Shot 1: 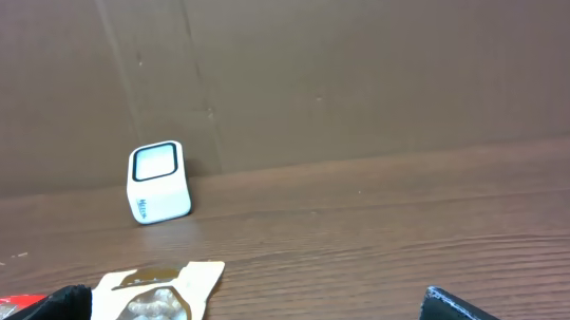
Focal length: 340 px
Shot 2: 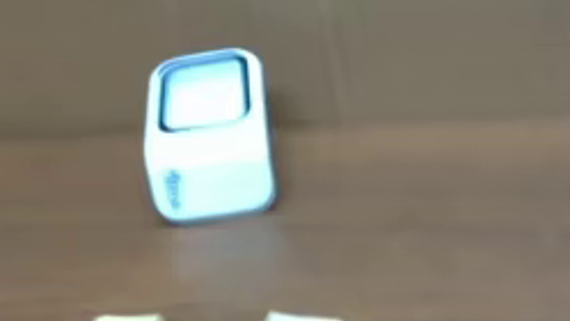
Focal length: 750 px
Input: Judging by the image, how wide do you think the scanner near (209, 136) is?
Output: 9.3cm
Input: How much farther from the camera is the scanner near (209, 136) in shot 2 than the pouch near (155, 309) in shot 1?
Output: 21.6cm
